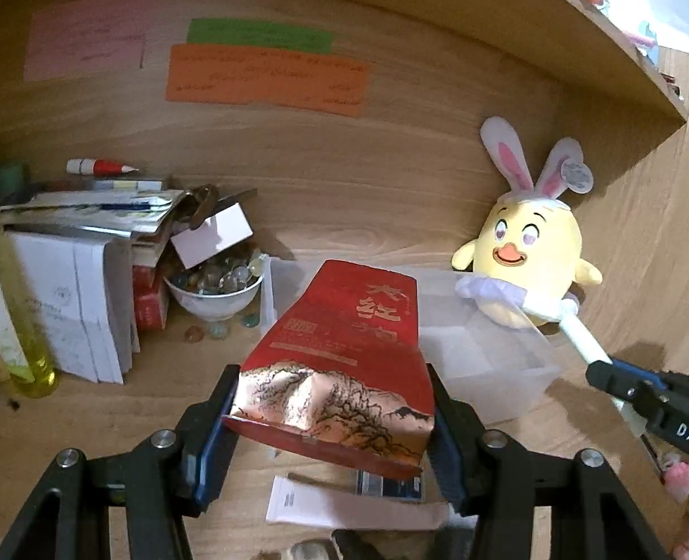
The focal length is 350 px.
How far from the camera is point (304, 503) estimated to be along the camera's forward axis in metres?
0.185

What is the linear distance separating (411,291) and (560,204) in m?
0.336

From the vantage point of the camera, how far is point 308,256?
1.403 ft

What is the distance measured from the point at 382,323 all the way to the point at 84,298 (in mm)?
208

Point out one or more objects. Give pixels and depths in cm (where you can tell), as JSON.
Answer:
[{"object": "red foil pouch", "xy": [347, 352], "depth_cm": 10.1}, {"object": "clear plastic bin", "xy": [493, 364]}]

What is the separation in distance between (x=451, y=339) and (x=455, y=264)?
0.448ft

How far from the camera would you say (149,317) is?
0.924 ft

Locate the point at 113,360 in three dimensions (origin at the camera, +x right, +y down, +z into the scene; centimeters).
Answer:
(-18.4, 6.4, 22.8)

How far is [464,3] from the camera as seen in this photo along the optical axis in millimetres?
226

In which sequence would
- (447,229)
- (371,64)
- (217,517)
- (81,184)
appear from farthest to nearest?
(447,229) > (371,64) > (81,184) > (217,517)

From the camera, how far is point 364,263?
46.1 cm

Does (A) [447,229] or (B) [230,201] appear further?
(A) [447,229]

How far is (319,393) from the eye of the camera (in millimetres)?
84

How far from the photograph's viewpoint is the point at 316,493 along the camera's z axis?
19.4 cm

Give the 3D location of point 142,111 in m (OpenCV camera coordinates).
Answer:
(-0.201, -0.172, 0.277)

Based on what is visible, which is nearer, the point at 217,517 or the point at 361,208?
the point at 217,517

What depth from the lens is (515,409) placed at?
28.2 centimetres

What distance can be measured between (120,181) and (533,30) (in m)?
0.421
